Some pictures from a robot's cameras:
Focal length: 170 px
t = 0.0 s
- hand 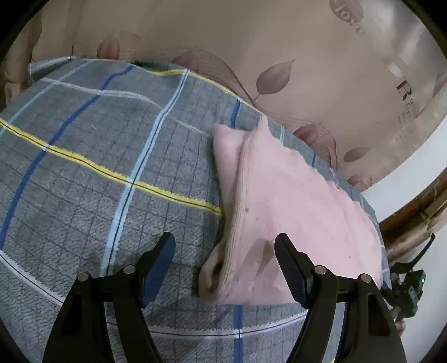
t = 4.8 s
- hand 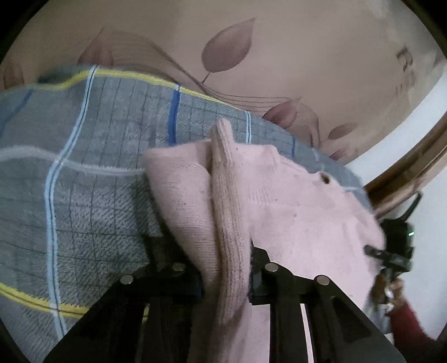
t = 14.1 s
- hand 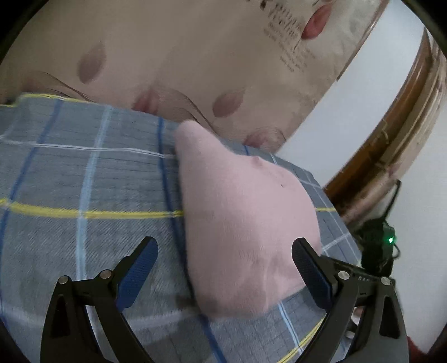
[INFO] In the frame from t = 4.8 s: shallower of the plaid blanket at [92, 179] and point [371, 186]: the plaid blanket at [92, 179]
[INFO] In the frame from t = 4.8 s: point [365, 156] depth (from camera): 441 millimetres
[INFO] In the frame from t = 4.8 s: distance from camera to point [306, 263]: 138 millimetres
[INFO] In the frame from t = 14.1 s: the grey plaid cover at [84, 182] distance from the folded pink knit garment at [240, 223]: 178 millimetres
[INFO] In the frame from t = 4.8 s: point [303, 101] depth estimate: 232 millimetres
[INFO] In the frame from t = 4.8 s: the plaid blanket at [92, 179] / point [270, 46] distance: 234 millimetres
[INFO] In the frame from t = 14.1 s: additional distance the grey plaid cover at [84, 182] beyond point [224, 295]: 40 millimetres
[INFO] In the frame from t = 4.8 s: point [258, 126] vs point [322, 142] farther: point [322, 142]
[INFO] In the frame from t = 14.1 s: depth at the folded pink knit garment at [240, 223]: 134 millimetres
